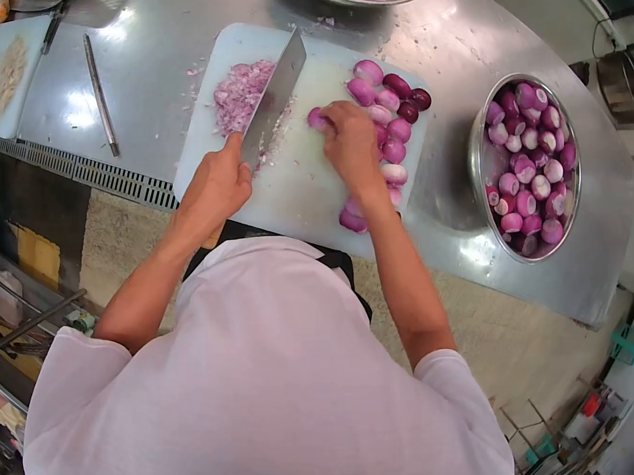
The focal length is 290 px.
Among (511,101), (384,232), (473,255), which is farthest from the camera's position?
(473,255)

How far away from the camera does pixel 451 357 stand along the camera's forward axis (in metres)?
0.298

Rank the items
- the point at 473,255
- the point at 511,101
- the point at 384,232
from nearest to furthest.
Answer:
the point at 384,232, the point at 511,101, the point at 473,255

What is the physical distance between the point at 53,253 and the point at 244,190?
1839 mm

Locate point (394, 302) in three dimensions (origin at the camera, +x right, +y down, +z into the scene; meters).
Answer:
(0.110, 0.091, 0.394)

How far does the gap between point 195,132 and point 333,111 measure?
0.743 feet

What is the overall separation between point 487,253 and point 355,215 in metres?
0.356

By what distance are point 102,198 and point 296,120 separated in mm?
1405

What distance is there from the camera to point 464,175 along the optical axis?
524mm

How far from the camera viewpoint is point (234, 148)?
0.320 metres

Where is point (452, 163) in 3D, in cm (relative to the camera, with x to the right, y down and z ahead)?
(27.0, -14.1, 51.5)

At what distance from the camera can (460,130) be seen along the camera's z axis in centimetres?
50.8

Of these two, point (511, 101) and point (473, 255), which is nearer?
point (511, 101)

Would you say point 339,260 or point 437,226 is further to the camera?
point 437,226

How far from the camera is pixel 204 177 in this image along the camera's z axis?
1.019 feet

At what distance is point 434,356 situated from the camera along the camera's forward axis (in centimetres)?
30.7

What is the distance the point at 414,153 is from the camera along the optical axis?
0.476 metres

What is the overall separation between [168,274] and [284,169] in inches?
9.73

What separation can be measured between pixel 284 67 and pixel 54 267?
1.938m

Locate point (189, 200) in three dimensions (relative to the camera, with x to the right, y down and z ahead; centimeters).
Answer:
(-14.4, -4.2, 30.8)

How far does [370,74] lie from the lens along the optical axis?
1.379ft

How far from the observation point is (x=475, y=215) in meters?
0.548
